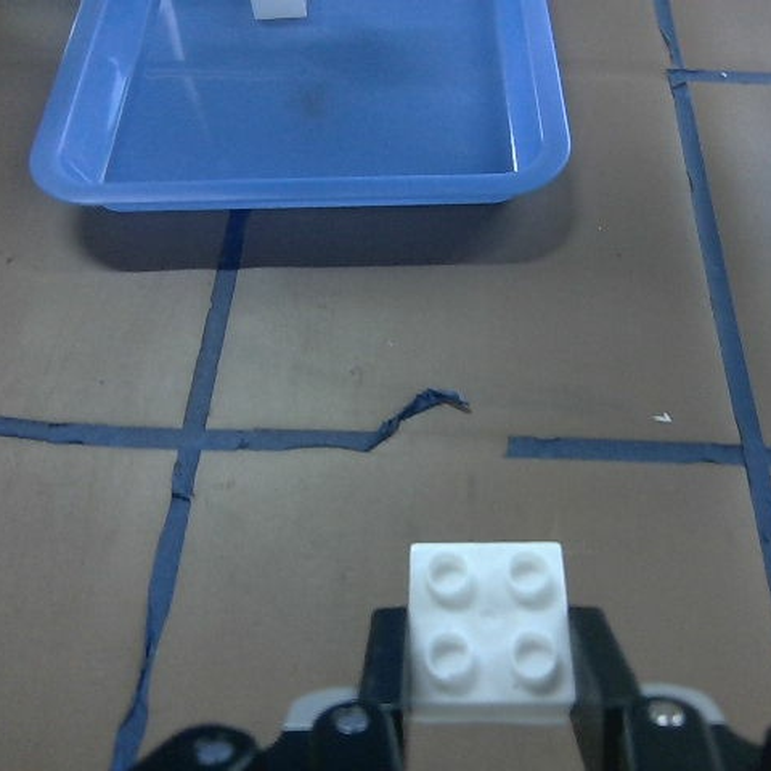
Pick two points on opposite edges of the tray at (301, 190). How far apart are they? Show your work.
Real size ≈ 26.7 cm
Edges: (45, 106), (564, 106)
Apparent size = 564 - 45 = 519 px
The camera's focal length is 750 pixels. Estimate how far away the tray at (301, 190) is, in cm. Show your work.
Distance = focal length × real size / apparent size = 750 × 26.7 / 519 = 38.6 cm
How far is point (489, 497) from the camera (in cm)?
30.8
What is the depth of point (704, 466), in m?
0.314
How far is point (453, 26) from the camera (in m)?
0.461
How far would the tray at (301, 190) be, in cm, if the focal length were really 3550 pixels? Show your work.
Distance = focal length × real size / apparent size = 3550 × 26.7 / 519 = 182.6 cm
